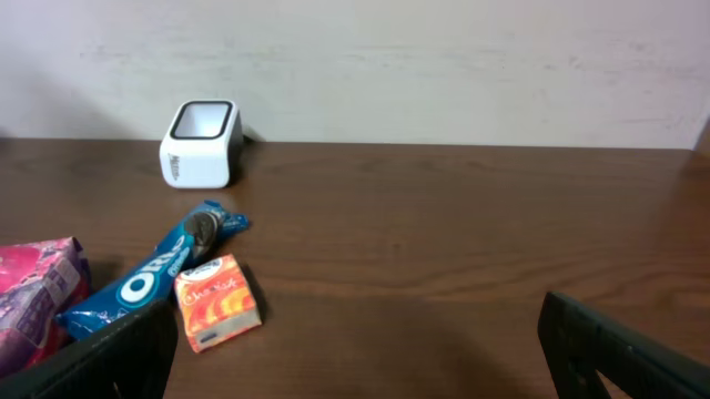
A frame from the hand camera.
[INFO] side offset from the gripper to the packet at (208,225): left 0.14 m
[INFO] end effector approach offset of the packet at (208,225): 0.24 m
